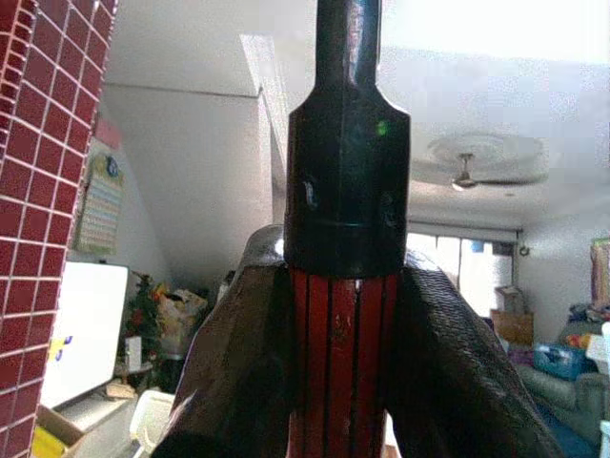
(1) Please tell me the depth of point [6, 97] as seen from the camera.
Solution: Approximately 46.7 centimeters.
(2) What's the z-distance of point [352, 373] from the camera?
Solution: Depth: 6.8 centimeters.
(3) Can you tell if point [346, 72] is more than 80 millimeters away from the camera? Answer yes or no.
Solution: no
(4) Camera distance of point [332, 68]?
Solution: I'd say 6.3 centimeters.
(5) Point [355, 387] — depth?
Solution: I'd say 6.8 centimeters.
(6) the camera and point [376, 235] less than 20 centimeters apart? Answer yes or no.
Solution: yes
